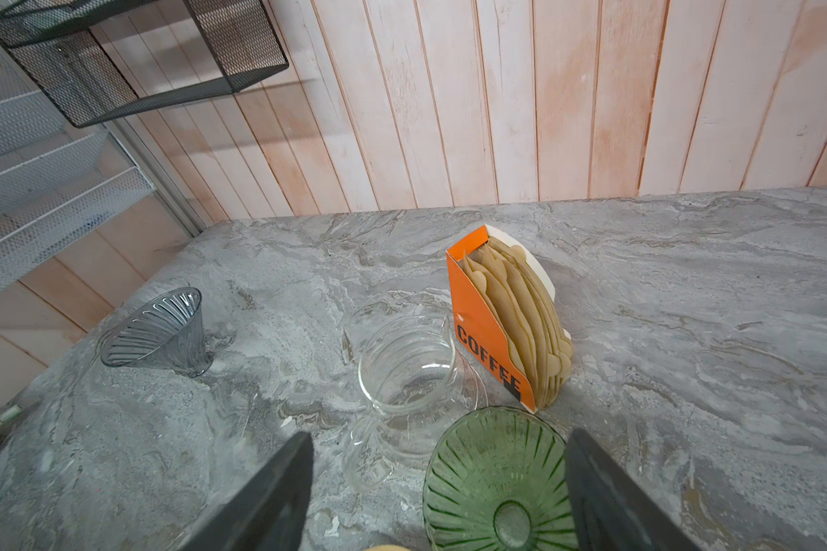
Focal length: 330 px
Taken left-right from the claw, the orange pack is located 0.041 m to the right.
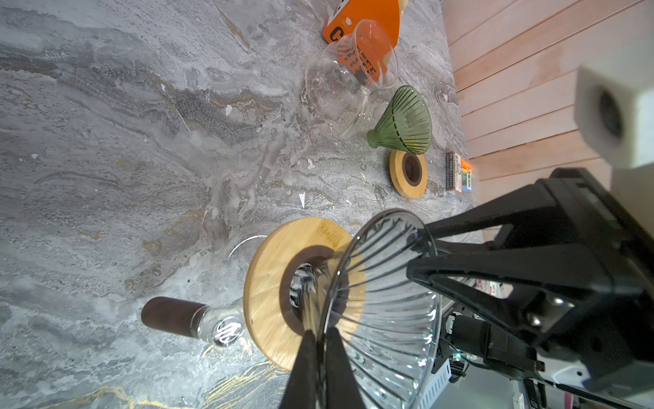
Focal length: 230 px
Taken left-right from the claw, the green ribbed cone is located 0.157 m to the right.
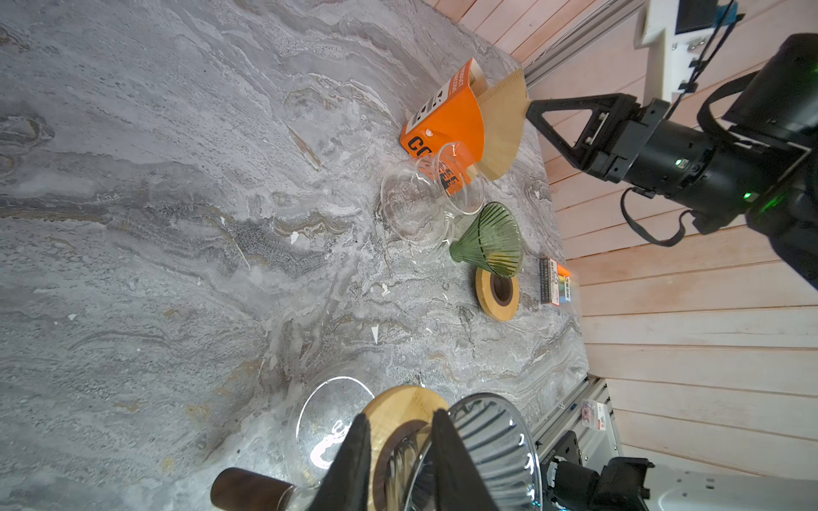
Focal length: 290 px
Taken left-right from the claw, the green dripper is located 0.143 m to the right.
